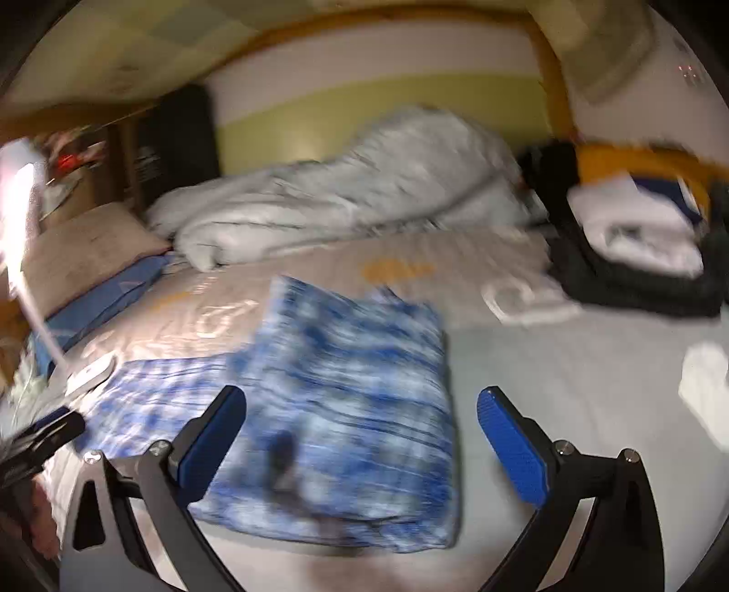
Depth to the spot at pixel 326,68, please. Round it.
80cm
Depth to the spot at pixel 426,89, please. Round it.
81cm
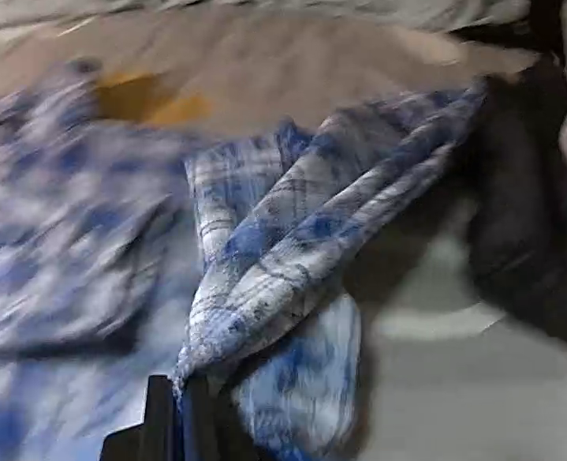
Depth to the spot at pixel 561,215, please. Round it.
18cm
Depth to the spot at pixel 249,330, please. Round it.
14cm
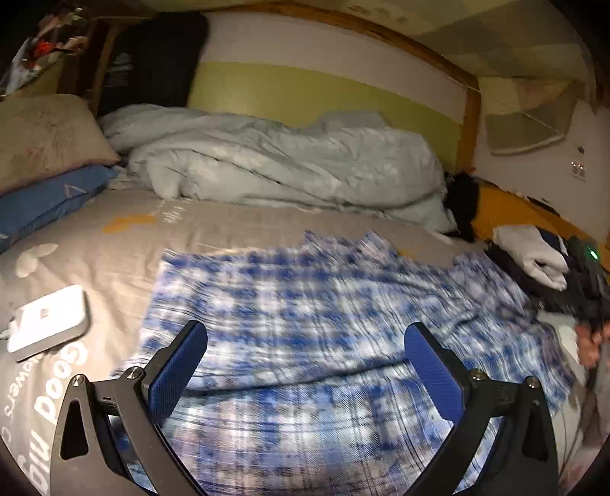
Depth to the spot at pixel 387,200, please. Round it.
69cm
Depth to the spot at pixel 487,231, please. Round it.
76cm
